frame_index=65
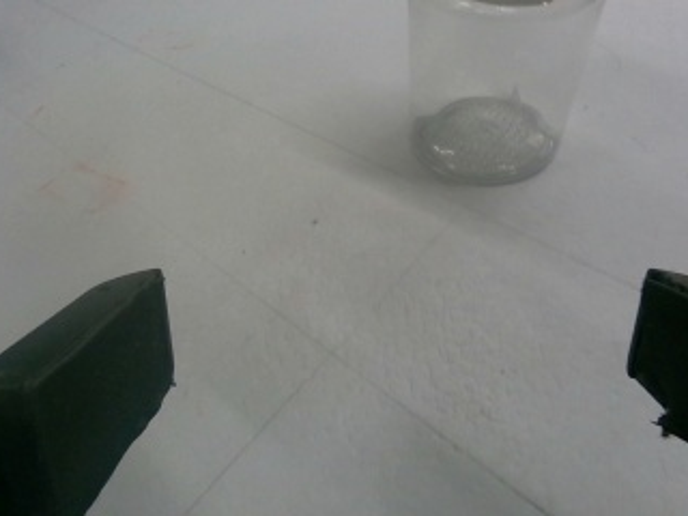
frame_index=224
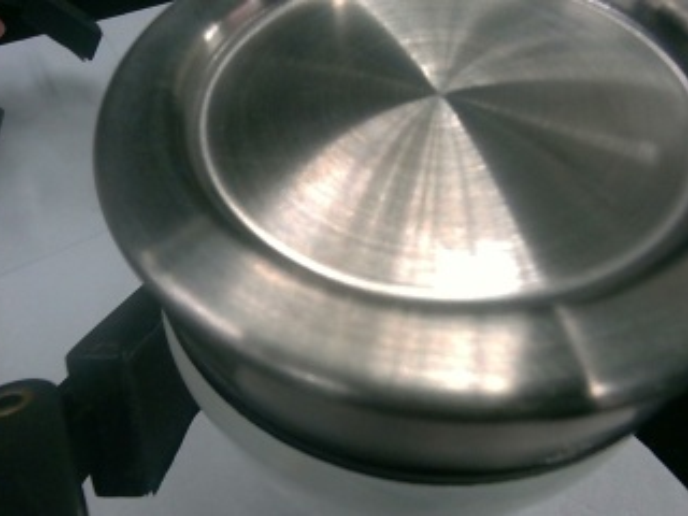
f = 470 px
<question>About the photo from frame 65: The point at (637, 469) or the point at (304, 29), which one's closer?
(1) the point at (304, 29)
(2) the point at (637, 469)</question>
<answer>2</answer>
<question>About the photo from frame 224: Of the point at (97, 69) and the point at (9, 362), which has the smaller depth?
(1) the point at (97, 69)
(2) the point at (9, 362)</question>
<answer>2</answer>
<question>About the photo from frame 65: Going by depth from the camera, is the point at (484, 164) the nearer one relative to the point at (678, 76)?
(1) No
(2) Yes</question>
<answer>2</answer>
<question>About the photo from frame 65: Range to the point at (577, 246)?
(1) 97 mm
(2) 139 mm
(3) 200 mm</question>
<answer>3</answer>
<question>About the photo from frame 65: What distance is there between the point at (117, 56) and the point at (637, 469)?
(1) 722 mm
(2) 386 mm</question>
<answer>2</answer>
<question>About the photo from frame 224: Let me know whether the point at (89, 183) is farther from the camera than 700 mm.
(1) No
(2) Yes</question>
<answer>1</answer>
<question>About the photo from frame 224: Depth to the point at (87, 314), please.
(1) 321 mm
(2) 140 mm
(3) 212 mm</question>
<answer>3</answer>
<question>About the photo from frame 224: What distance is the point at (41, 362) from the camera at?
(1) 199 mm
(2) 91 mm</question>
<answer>1</answer>
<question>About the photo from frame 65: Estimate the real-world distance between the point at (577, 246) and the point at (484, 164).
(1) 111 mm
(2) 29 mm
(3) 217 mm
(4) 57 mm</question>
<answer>4</answer>
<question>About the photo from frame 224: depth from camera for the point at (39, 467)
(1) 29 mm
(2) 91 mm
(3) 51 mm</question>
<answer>3</answer>
